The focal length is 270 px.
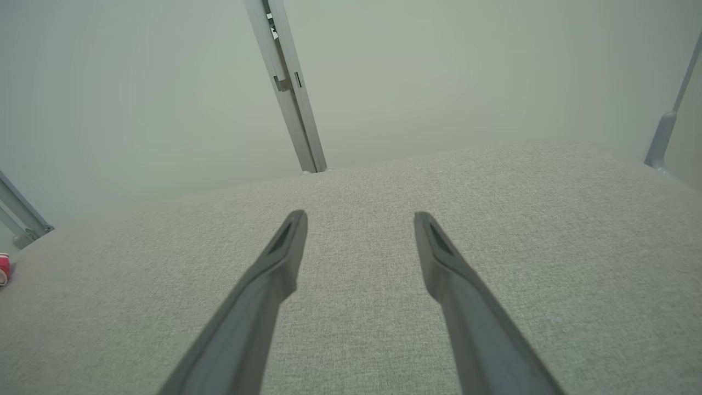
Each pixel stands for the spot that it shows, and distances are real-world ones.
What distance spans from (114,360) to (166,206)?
0.302 meters

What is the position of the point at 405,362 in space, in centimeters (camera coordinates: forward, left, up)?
(18.1, -3.7, -11.2)

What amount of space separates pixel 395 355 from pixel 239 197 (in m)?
0.340

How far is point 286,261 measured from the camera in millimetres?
81

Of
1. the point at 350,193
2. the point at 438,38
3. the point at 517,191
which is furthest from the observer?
the point at 438,38

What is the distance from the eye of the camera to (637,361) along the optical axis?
0.504ft

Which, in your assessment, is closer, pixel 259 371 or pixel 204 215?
pixel 259 371

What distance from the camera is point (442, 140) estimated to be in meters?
0.722

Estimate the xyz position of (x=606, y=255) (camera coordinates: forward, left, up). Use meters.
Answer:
(0.216, -0.210, -0.049)

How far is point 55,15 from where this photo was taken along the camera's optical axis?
59.0 cm

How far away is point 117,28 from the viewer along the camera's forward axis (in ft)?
1.987

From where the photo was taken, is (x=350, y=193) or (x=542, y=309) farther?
(x=350, y=193)

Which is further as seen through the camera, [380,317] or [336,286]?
[336,286]

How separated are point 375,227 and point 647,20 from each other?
0.811m

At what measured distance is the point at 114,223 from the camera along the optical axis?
1.504ft

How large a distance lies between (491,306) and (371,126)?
67.5 cm

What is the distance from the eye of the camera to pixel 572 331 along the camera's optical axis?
17.6 centimetres

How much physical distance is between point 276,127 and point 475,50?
51.2 centimetres

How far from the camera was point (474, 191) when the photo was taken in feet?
1.055

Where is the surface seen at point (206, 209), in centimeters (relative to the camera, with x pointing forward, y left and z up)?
(42.0, 22.5, -2.1)

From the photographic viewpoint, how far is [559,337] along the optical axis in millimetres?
175

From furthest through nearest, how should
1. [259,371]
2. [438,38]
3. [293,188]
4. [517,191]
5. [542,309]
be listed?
[438,38] > [293,188] > [517,191] > [542,309] > [259,371]

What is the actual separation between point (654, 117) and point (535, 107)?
33.2 centimetres
